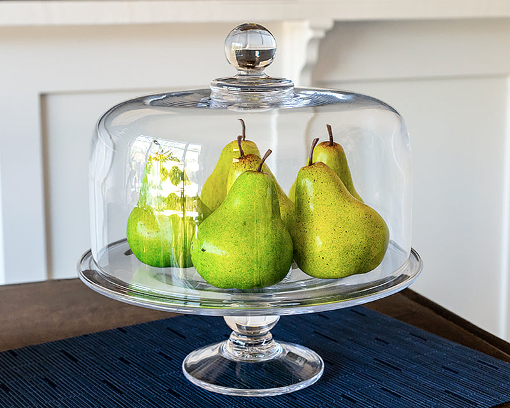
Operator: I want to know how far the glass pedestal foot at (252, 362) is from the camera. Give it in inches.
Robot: 37.8
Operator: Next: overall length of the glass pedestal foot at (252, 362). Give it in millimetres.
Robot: 128
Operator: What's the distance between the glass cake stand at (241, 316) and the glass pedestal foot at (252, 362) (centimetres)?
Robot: 11.4
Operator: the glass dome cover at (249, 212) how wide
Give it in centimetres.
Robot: 28.1
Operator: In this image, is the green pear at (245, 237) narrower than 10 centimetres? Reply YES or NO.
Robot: YES
